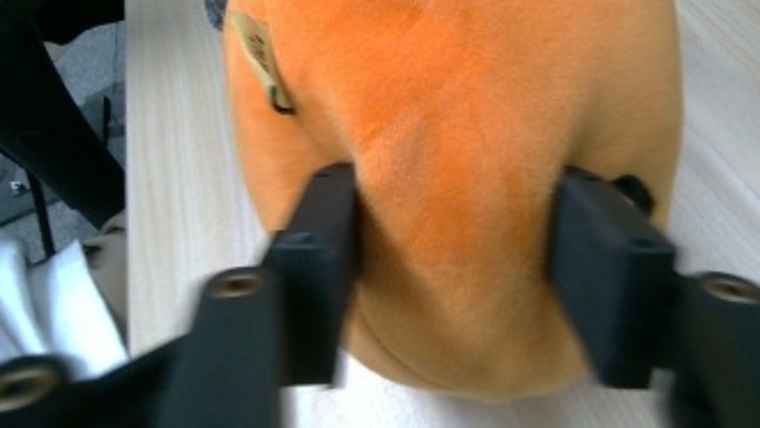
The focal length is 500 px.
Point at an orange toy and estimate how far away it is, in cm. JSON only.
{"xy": [452, 28], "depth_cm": 9.1}
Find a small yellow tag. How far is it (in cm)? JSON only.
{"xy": [252, 31], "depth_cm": 10.3}
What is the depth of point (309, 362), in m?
0.074
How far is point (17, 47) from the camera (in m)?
0.319
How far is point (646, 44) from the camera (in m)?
0.097
